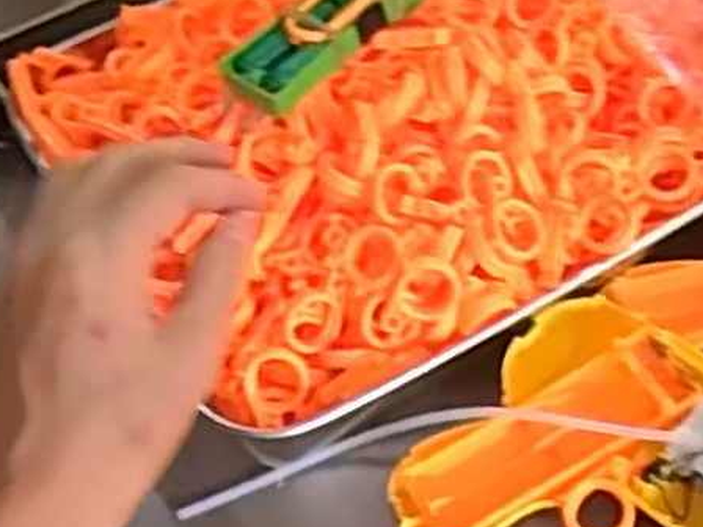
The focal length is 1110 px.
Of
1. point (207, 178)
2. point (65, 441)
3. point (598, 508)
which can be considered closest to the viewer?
point (65, 441)

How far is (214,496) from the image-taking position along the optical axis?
0.43 meters

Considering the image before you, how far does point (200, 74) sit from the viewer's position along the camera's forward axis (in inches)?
17.83

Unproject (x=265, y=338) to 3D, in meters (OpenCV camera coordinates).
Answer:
(-0.033, 0.029, 0.424)

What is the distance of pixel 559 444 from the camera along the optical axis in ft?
1.36

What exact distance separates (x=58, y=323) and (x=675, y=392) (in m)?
0.23

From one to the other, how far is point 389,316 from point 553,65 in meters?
0.14

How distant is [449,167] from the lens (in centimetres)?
43.2

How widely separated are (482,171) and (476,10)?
0.09 m

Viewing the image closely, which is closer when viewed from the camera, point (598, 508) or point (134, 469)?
point (134, 469)

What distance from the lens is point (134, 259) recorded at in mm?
327

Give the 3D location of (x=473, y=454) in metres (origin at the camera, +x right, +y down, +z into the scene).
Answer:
(0.045, 0.071, 0.418)

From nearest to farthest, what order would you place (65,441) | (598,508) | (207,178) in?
1. (65,441)
2. (207,178)
3. (598,508)

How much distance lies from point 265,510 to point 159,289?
0.13 metres

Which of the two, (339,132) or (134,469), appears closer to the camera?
(134,469)

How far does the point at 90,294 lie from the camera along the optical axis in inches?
12.51

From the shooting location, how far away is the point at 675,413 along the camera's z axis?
0.41 metres

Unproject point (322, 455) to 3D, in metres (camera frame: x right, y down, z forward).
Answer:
(-0.012, 0.075, 0.437)

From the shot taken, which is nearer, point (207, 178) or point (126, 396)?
point (126, 396)

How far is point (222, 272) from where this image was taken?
362 mm

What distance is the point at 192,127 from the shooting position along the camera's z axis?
0.44 meters

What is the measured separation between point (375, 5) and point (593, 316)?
5.86 inches

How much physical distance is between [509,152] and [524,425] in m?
0.11
